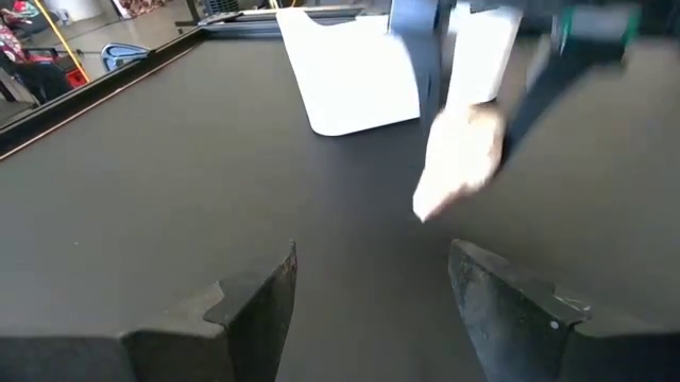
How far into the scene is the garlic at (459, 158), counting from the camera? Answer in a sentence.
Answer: The z-distance from the camera to the garlic at (459, 158) is 16.2 cm.
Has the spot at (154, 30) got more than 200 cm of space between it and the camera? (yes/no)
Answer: yes
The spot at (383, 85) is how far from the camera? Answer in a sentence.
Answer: The spot at (383, 85) lies at roughly 27.7 cm from the camera.
